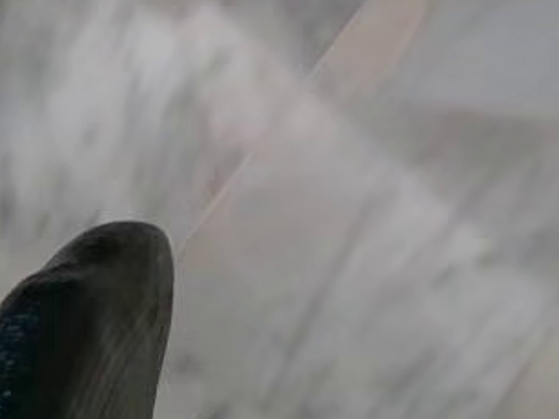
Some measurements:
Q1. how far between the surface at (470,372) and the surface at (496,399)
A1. 3.3 cm

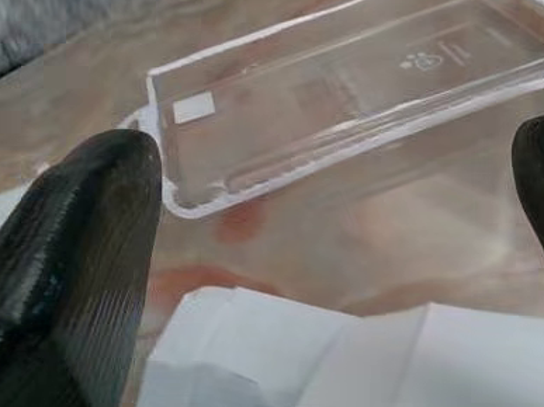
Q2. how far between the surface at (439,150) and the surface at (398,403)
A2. 10.9 cm

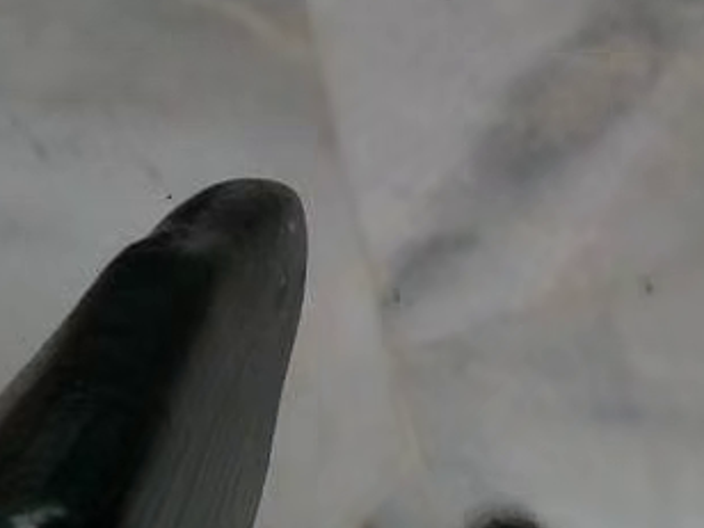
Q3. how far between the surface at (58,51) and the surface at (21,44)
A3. 3.7 cm

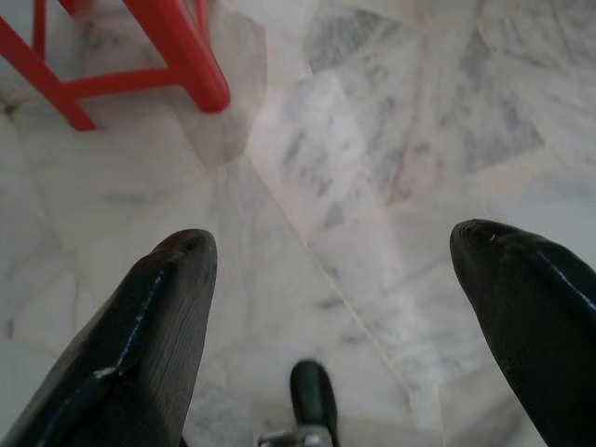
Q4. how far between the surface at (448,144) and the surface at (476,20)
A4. 30.8 cm

